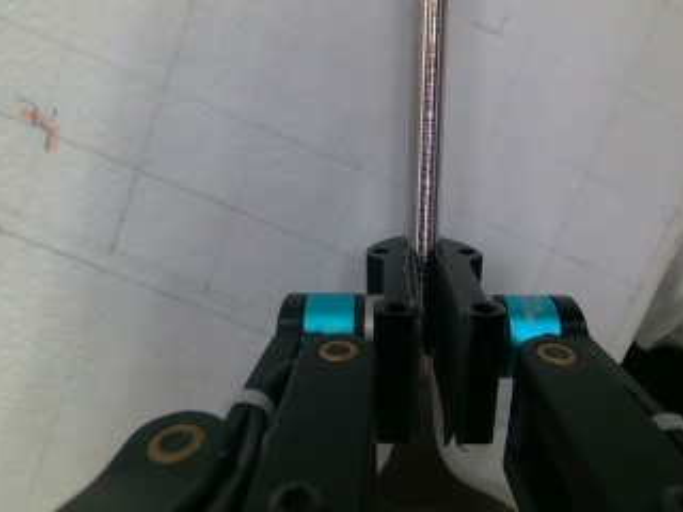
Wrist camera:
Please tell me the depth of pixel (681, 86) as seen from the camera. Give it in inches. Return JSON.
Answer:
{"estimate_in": 3.8}
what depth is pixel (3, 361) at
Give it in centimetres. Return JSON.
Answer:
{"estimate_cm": 11.8}
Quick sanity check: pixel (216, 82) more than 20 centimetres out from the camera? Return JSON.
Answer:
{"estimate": false}
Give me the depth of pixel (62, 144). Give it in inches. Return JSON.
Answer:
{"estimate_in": 4.3}
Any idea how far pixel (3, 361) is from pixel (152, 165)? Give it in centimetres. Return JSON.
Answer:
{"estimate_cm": 6.1}
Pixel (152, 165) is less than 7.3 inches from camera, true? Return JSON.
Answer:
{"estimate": true}
